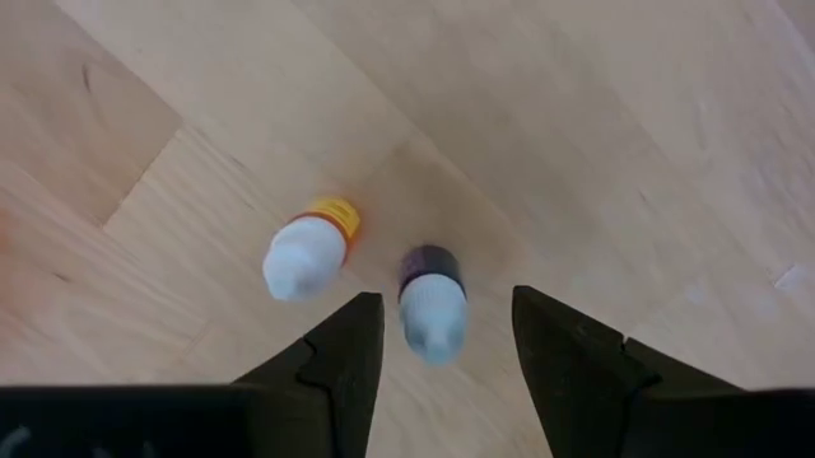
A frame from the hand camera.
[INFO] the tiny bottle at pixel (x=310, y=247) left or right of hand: left
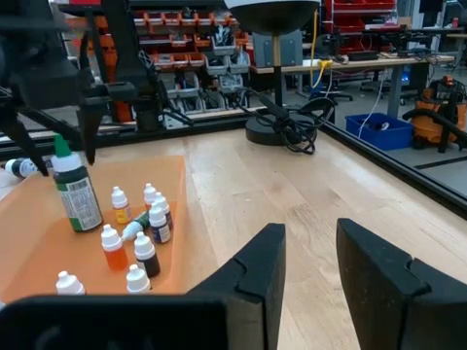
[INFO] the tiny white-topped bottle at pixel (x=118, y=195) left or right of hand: left
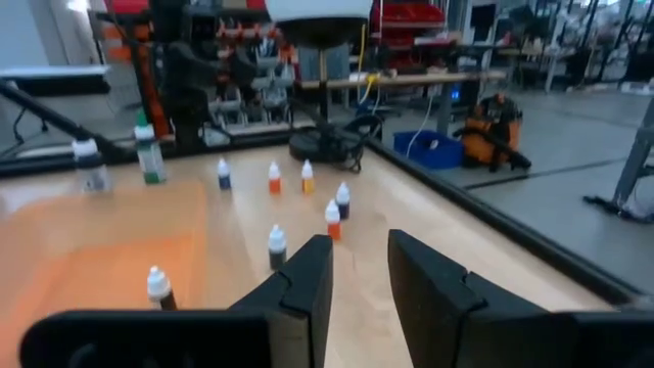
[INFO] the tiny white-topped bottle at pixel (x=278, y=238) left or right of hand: left
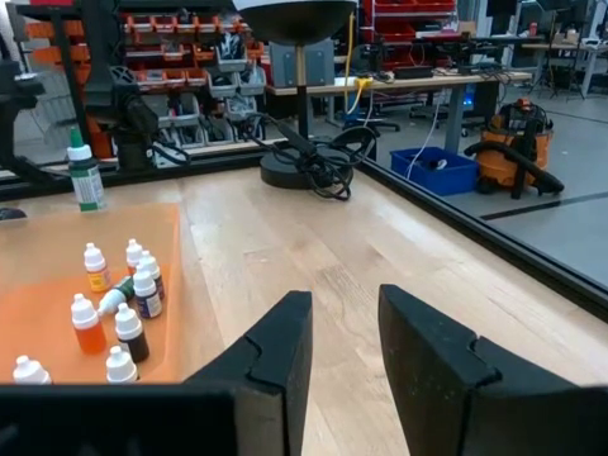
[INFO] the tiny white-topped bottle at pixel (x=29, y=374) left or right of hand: left
